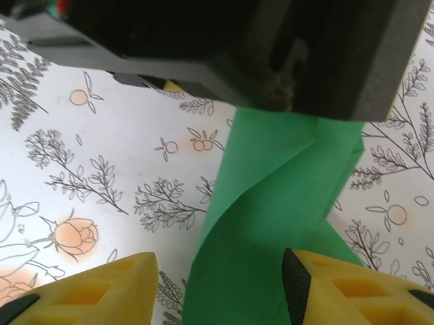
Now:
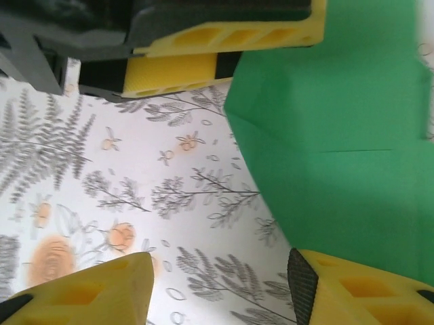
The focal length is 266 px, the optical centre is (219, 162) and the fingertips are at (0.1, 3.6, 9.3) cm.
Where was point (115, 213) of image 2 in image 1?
[73, 201]
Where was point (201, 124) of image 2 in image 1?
[225, 124]
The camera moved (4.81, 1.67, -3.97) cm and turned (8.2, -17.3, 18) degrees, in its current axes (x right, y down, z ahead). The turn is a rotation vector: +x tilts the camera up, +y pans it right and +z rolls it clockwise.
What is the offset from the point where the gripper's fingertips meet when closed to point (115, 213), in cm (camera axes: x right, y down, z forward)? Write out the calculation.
In image 1: (73, 201)
Lens distortion: small
Without the rotation = (73, 201) rotated by (-8.2, 17.3, -18) degrees = (183, 264)
Shift in x = 183 - 115 = 68 px
Pixels from centre = 183 - 219 = -36 px
Depth = (focal length * move right - pixels from centre * move ahead) / shift = (266 * 4.81 - (-36) * (-3.97)) / 68 = (1279.46 - 142.92) / 68 = 1136.54 / 68 = 16.7 cm
Right of the camera = (x - centre x) * depth / focal length = (115 - 219) * 16.7 / 266 = -6.5 cm
Down from the camera = (y - centre y) * depth / focal length = (213 - 162) * 16.7 / 266 = 3.2 cm
From the fingertips = (right, down, depth) - fingertips = (-6.5, 3.2, 16.7) - (0.1, 3.6, 9.3) = (-6.6, -0.4, 7.4) cm
Between the fingers? no
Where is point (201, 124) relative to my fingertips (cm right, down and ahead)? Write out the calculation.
In image 1: (225, 124)
Lens distortion: small
Without the rotation = (225, 124) rotated by (-8.2, 17.3, -18) degrees = (300, 148)
Shift in x = 300 - 201 = 99 px
Pixels from centre = 300 - 219 = 81 px
Depth = (focal length * move right - pixels from centre * move ahead) / shift = (266 * 4.81 - 81 * (-3.97)) / 99 = (1279.46 - (-321.57)) / 99 = 1601.03 / 99 = 16.2 cm
Right of the camera = (x - centre x) * depth / focal length = (201 - 219) * 16.2 / 266 = -1.1 cm
Down from the camera = (y - centre y) * depth / focal length = (124 - 162) * 16.2 / 266 = -2.3 cm
From the fingertips = (right, down, depth) - fingertips = (-1.1, -2.3, 16.2) - (0.1, 3.6, 9.3) = (-1.2, -5.9, 6.9) cm
Between the fingers? no
